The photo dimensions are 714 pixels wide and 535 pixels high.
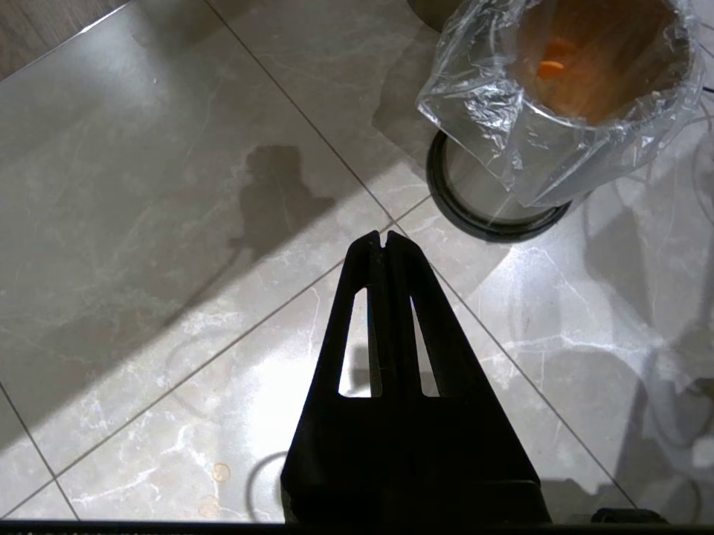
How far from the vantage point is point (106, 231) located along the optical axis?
0.737 meters

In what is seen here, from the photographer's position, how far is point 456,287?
72.2 centimetres

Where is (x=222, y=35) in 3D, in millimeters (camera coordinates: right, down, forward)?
(-237, -409, 843)

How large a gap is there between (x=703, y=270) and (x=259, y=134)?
720 millimetres

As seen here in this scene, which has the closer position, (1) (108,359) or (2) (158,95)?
(1) (108,359)

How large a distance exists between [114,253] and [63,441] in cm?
28.0

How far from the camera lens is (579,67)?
619 mm

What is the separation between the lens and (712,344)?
2.320ft

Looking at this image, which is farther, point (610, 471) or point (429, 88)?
point (610, 471)

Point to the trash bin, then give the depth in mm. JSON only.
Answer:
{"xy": [564, 96], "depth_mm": 672}

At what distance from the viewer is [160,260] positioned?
72.6cm

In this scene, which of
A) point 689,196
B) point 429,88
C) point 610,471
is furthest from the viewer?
point 689,196

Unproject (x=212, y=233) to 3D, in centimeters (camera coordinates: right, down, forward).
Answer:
(-22.4, -5.2, 74.0)

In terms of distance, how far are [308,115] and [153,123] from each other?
0.846 ft

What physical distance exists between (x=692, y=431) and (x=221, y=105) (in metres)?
0.866

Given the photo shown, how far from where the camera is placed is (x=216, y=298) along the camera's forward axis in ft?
2.338

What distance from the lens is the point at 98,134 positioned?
78.4cm

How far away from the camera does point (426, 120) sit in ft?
2.615
